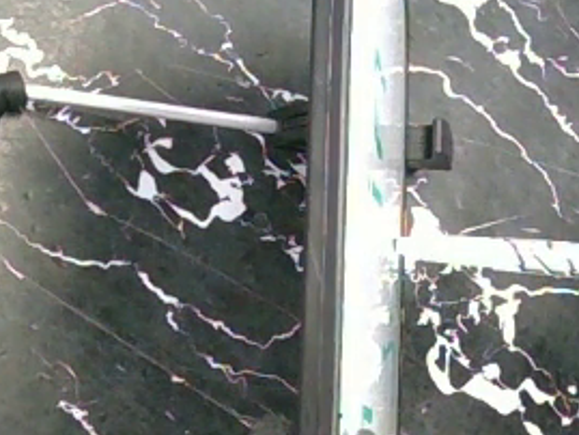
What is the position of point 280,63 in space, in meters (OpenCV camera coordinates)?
(-0.003, -0.056, 0.353)

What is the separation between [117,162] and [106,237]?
2.6 cm

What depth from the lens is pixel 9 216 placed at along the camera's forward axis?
303 millimetres

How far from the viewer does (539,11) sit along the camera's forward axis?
41.0 centimetres

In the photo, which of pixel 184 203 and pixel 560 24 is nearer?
pixel 184 203

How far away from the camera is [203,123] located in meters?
0.336

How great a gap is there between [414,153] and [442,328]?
0.228 ft

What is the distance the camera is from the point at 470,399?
365 mm

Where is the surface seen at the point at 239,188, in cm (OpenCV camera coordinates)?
(-1.7, -1.0, 33.8)

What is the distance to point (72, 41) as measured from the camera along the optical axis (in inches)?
12.64

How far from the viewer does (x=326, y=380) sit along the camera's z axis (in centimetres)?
12.5

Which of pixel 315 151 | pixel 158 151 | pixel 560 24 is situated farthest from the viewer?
pixel 560 24

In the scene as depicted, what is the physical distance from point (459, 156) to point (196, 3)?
0.393ft

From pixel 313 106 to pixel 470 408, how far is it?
0.845ft

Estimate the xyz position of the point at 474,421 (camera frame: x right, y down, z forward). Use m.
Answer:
(0.075, 0.082, 0.365)

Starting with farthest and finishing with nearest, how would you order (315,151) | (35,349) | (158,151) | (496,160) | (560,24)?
(560,24)
(496,160)
(158,151)
(35,349)
(315,151)

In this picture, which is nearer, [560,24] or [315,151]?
[315,151]

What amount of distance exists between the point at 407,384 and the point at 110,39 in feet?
0.542

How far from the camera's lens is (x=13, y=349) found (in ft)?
0.970

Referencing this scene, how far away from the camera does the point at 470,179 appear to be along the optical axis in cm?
38.1

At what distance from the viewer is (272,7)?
355 millimetres

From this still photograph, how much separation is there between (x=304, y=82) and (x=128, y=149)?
0.074 m

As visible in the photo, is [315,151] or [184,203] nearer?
[315,151]
